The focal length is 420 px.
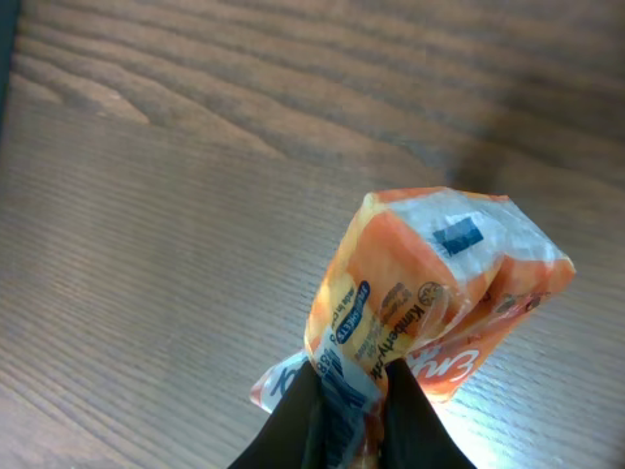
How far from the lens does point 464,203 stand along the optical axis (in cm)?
8.6

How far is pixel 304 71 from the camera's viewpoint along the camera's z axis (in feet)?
0.606

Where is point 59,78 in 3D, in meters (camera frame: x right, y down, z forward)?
(-0.137, -0.085, 0.239)

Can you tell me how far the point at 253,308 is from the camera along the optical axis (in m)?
0.203

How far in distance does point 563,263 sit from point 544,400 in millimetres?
99

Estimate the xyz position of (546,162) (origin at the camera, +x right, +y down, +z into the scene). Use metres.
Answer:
(0.087, -0.027, 0.150)

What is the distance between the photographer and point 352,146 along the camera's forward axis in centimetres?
17.9

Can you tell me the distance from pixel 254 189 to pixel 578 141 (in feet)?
0.440

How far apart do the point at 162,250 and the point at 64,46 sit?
0.125 m

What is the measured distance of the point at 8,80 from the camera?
254 millimetres

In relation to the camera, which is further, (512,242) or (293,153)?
(293,153)

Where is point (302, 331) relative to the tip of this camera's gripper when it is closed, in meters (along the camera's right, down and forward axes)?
(-0.011, 0.010, 0.098)

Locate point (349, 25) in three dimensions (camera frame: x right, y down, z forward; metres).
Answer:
(0.016, -0.087, 0.176)

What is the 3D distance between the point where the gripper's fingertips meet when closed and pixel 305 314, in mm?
98

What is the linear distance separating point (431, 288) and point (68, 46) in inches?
9.83

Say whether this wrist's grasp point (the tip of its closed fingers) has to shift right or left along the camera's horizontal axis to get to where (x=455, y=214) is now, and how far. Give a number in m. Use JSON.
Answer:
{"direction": "right", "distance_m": 0.022}

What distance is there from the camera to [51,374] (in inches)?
10.17

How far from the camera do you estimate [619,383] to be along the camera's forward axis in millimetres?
145

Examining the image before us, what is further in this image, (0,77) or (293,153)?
(0,77)

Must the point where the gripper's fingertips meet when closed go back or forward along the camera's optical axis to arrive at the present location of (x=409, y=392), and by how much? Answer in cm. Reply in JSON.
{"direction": "back", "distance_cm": 2.3}

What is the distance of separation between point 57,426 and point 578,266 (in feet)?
0.951

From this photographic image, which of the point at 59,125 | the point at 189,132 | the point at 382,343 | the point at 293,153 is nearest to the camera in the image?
the point at 382,343

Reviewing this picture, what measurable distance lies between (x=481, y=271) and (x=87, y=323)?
9.23 inches

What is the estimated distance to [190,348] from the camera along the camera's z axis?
21.8cm

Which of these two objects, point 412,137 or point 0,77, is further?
point 0,77

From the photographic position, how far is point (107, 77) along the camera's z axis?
227mm

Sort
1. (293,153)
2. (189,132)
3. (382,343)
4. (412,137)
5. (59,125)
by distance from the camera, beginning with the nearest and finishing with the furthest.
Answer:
(382,343) < (412,137) < (293,153) < (189,132) < (59,125)
